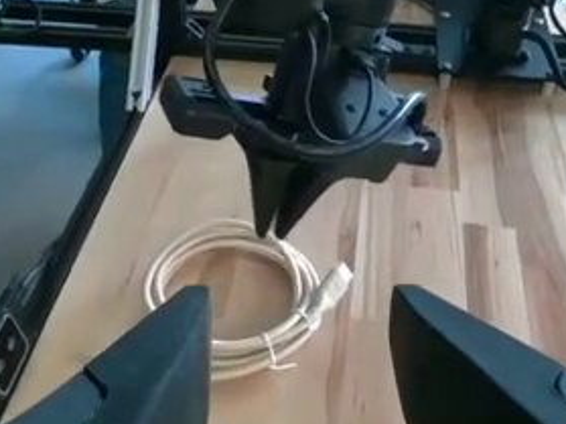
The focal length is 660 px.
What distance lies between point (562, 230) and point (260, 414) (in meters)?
0.30

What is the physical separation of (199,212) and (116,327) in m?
0.13

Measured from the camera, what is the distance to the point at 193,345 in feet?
0.28

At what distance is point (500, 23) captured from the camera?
2.268 feet

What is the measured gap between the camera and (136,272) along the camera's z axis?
20.94 inches

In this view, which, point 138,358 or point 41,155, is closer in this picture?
point 138,358

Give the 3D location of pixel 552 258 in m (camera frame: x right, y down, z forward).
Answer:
(0.219, 0.038, 0.548)

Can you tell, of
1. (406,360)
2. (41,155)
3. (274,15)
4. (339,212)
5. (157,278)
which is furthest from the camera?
(41,155)

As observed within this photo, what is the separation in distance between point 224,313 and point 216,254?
0.06 m

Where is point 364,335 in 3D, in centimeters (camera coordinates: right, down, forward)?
(5.9, 9.1, 49.3)

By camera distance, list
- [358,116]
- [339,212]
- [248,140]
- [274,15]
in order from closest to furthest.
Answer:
[274,15]
[358,116]
[248,140]
[339,212]

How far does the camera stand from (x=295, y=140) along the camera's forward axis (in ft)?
1.20

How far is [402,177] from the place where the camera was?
61.6 centimetres

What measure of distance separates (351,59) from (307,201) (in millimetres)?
112

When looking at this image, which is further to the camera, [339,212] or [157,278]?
[339,212]

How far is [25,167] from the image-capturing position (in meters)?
1.88

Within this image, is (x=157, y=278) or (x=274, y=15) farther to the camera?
(x=157, y=278)

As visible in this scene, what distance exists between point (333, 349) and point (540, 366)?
415mm

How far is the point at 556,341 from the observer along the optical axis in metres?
0.49

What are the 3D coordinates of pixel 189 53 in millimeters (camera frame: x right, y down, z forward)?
(-109, -184, 755)

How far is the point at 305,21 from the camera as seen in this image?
12.27 inches

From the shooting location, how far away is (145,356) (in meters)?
0.08

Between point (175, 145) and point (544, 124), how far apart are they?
1.217 feet
